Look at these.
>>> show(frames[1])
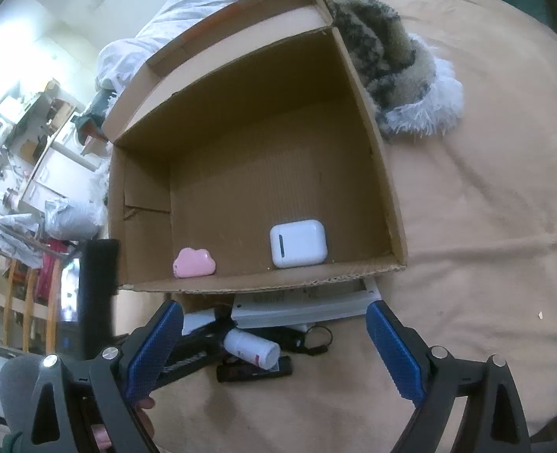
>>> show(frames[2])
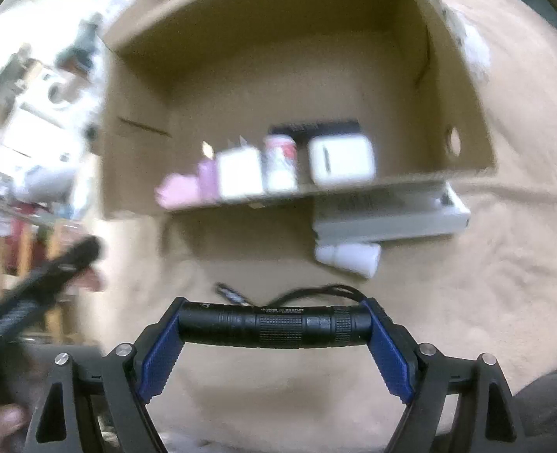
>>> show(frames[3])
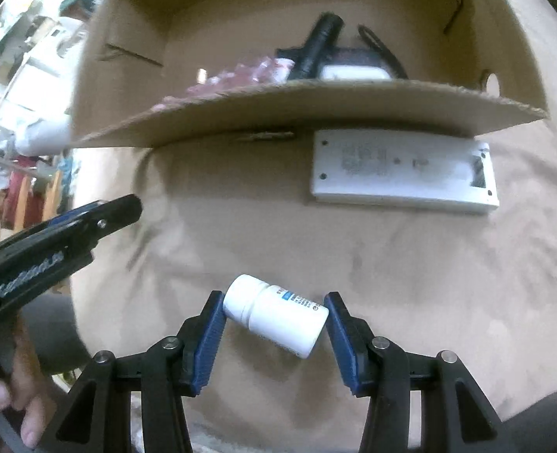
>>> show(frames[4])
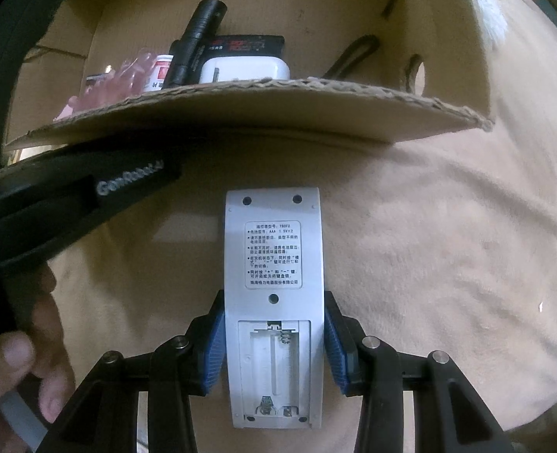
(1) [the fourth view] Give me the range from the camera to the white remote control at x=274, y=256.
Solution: 10.0 cm
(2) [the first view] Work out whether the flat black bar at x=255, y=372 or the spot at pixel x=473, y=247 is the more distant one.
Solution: the flat black bar at x=255, y=372
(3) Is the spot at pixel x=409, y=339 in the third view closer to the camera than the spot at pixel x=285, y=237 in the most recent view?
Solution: no
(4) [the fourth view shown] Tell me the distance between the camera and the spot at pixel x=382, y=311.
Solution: 10.5 cm
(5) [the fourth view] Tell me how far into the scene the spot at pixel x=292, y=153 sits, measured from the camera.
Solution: 11.7 cm
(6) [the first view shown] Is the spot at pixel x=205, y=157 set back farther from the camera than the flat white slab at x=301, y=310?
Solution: yes
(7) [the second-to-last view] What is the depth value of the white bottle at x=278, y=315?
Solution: 9.6 cm
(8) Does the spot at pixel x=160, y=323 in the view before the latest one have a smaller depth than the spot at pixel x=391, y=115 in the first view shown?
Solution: yes
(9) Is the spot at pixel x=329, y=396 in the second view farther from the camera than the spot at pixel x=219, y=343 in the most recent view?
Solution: yes
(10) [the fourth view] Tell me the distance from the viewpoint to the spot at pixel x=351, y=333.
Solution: 8.0 cm
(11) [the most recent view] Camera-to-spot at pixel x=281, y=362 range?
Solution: 9.2 cm
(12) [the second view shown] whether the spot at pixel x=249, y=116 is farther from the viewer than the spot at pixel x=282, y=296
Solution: yes
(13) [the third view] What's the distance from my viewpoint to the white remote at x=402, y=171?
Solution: 12.8 cm
